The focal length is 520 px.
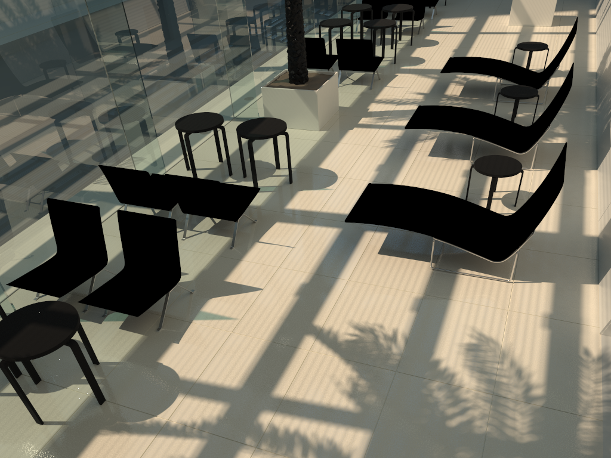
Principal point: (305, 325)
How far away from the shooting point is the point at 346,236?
6249 mm

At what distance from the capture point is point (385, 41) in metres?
12.6

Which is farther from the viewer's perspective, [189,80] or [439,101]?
[439,101]

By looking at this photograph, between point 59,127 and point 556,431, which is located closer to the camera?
point 556,431

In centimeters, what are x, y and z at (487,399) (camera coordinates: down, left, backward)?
(61, -150, -428)

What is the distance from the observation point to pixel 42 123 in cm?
571

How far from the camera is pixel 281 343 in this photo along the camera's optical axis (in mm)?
4937

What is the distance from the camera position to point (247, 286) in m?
5.63

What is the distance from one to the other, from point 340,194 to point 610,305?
11.9 ft

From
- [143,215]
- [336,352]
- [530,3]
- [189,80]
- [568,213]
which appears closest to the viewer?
[336,352]

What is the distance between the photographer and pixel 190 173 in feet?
25.6

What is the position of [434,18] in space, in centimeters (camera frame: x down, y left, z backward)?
(-823, -346, -1395)

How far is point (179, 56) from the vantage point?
762 centimetres

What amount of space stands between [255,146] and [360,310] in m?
4.42

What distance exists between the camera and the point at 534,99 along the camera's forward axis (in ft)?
30.0

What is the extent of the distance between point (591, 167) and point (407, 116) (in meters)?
3.15

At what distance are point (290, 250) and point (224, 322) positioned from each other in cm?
138

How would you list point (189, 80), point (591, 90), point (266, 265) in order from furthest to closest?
point (591, 90)
point (189, 80)
point (266, 265)

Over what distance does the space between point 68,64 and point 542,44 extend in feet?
28.0

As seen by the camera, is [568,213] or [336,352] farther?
[568,213]

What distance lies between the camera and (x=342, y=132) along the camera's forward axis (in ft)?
28.2

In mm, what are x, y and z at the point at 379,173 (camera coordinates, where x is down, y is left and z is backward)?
(-2179, -1061, -7427)

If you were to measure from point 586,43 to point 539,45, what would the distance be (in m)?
2.52
